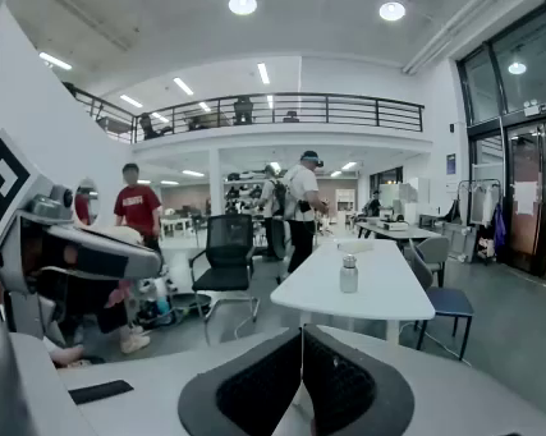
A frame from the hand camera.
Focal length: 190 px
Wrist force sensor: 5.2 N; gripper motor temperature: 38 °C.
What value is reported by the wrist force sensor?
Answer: 5.2 N
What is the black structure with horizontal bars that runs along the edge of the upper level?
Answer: A railing
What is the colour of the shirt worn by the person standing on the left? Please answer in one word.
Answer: Red
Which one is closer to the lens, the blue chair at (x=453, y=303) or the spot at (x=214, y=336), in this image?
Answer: Should be the blue chair at (x=453, y=303).
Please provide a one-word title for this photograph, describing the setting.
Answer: Workspace
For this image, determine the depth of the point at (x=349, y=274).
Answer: I'd say 0.68 m.
